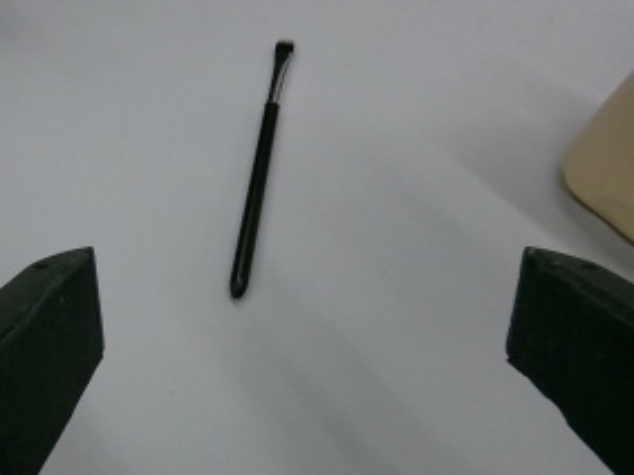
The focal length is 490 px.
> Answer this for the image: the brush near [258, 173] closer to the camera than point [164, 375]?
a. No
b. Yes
a. No
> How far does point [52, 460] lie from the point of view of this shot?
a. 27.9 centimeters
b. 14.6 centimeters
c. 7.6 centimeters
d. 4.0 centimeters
b. 14.6 centimeters
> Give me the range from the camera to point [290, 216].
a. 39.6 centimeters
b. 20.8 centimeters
b. 20.8 centimeters
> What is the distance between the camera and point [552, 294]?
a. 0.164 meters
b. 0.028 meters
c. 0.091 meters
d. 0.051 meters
c. 0.091 meters
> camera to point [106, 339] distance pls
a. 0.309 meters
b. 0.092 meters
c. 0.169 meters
c. 0.169 meters
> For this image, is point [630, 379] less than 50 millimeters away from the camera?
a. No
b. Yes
a. No
